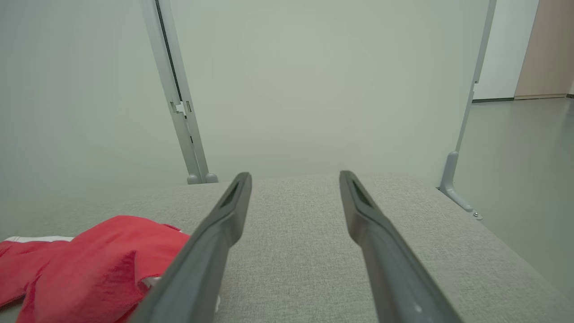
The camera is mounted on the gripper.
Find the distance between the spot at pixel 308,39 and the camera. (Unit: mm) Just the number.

666

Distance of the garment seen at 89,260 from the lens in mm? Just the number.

197

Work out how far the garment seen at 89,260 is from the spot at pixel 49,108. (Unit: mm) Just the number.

810

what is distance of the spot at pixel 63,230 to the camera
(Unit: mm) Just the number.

346

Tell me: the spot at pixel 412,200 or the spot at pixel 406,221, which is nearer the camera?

spot at pixel 406,221

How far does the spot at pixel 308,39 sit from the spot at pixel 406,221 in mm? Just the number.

583

